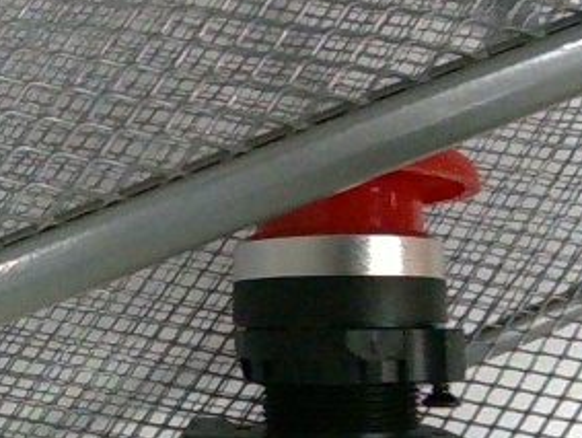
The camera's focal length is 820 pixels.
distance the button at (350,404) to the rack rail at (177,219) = 3.2 cm
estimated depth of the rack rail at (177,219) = 10.2 cm
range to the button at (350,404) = 10.4 cm
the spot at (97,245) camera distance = 10.1 cm
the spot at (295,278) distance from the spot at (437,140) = 2.4 cm
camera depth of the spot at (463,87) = 10.3 cm
